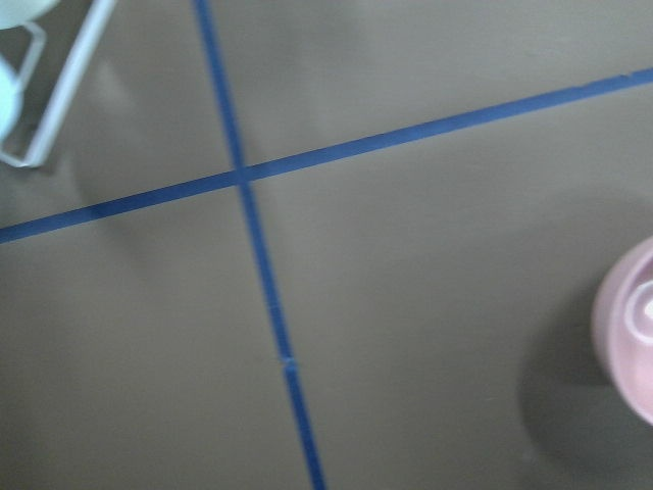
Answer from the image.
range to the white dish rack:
312 millimeters.
